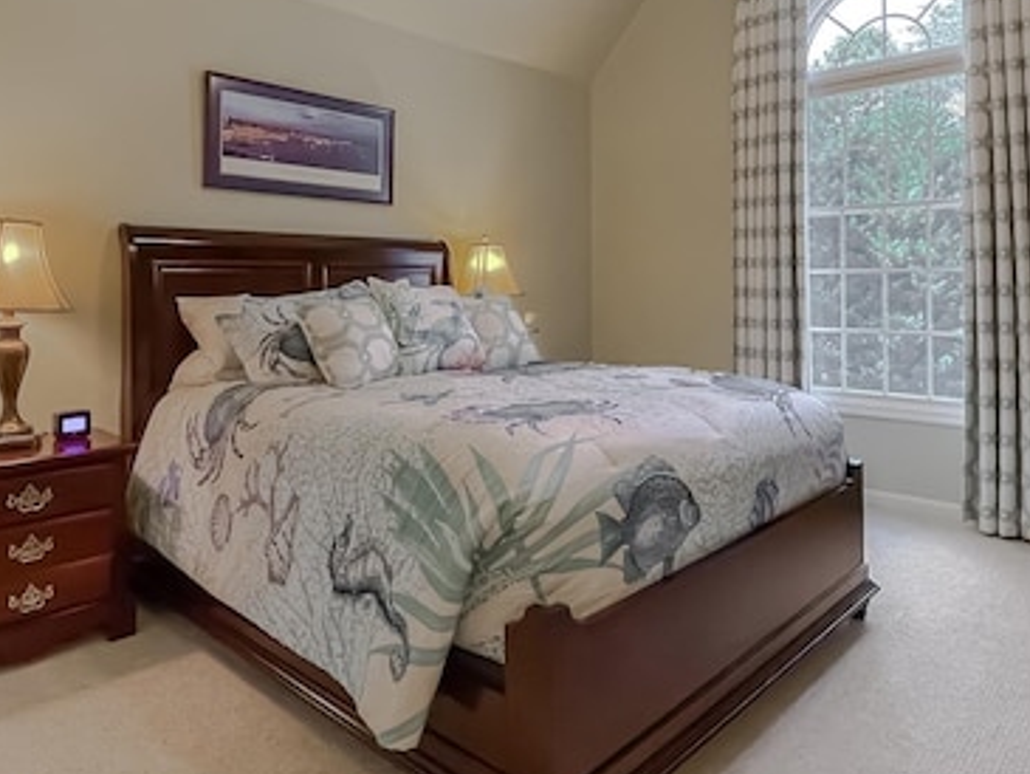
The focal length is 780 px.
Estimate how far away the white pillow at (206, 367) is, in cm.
304.1
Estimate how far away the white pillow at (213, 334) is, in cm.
307.8
